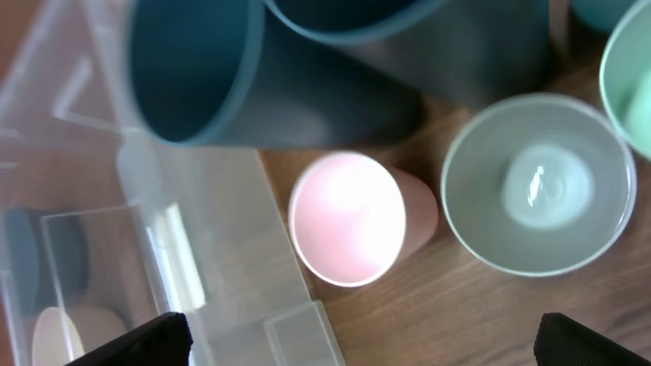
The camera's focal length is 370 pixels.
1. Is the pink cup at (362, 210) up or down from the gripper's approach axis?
Move down.
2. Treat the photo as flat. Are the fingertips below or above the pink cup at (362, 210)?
The fingertips appear below the pink cup at (362, 210) in the photo.
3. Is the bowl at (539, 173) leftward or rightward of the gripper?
Right, I think.
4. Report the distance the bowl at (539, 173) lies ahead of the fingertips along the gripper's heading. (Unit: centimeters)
14.1 centimeters forward.
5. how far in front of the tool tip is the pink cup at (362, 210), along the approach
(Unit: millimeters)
I'd say 162 millimeters.
